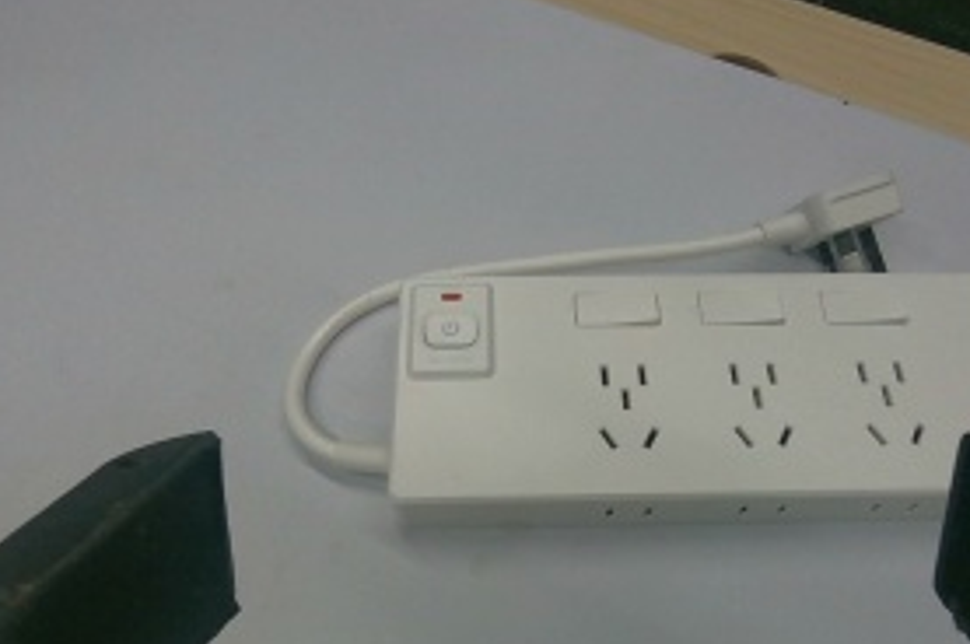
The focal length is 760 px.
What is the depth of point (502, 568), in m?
0.250
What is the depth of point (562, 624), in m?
0.241
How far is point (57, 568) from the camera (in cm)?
6.4
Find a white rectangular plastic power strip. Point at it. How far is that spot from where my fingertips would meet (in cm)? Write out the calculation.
Where the fingertips would meet: pixel (570, 456), depth ≈ 11.2 cm
White rectangular plastic power strip: pixel (754, 397), depth ≈ 25.6 cm
Forward = object depth - fingertip depth = 25.6 - 11.2 = 14.4 cm
Right of the fingertips ≈ 7.3 cm
Down from the fingertips ≈ -1.1 cm
Straight-line distance = √(forward² + right² + down²) = √(14.4² + 7.3² + (-1.1)²) = 16.2 cm
